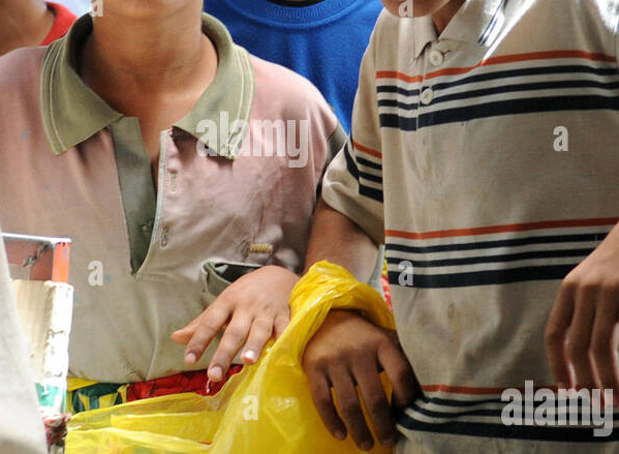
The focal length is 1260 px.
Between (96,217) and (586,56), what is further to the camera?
(96,217)

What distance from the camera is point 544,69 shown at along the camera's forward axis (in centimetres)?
114

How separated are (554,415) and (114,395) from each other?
0.52 metres

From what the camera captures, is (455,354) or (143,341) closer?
(455,354)

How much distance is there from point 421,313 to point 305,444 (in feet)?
0.58

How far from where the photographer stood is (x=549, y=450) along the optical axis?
115 cm

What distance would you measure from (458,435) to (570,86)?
339 mm

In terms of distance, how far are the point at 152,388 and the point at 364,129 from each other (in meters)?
0.38

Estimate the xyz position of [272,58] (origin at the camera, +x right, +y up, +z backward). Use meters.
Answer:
(-0.05, 0.21, -1.61)

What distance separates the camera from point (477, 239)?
117 centimetres

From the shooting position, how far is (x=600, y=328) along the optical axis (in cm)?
100

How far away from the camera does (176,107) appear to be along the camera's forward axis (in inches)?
56.7

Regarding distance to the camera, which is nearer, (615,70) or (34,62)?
(615,70)

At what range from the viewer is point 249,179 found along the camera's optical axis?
1435 mm

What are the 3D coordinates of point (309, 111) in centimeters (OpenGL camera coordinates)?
(0, 14, -149)

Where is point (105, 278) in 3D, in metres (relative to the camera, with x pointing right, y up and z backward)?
(-0.23, -0.06, -1.40)

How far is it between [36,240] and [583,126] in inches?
21.7

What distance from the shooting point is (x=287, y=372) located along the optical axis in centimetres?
128

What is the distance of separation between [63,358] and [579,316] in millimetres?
504

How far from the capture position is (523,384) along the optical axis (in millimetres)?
1160

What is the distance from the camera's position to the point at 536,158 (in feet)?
3.74
